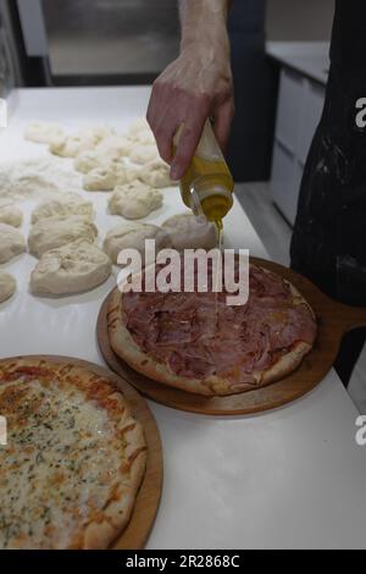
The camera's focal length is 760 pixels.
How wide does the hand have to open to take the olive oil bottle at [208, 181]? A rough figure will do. 3 inches.
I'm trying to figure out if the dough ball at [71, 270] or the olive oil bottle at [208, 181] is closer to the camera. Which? The olive oil bottle.
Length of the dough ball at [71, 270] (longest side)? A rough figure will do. 5 inches.
